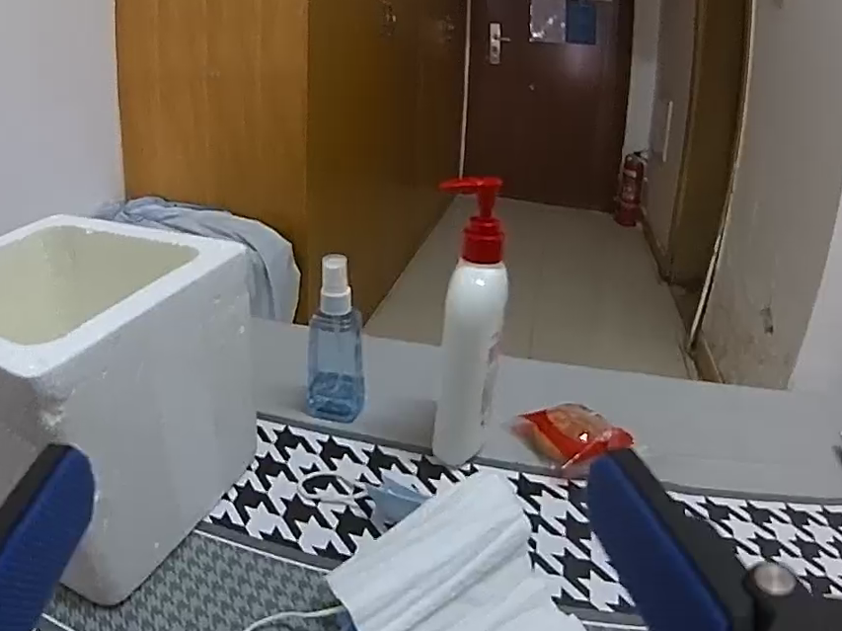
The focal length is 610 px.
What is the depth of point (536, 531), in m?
0.349
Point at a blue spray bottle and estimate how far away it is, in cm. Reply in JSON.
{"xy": [335, 347], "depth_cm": 44.9}
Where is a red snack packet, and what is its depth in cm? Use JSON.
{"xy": [574, 433], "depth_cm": 40.5}
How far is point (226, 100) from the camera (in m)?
1.495
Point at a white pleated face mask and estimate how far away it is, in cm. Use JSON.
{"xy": [457, 603], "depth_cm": 28.0}
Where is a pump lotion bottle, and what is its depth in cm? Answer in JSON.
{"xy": [471, 336], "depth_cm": 37.5}
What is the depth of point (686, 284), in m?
2.517
